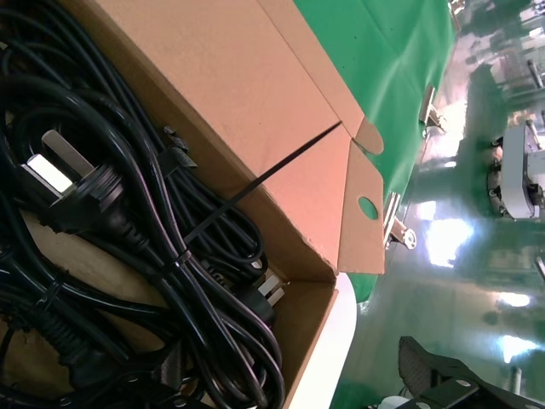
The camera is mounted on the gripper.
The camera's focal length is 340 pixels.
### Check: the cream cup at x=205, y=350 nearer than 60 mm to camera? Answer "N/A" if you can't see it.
N/A

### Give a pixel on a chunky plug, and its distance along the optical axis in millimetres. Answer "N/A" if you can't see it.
x=81, y=192, 136 mm

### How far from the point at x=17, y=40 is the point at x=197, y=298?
142 mm.

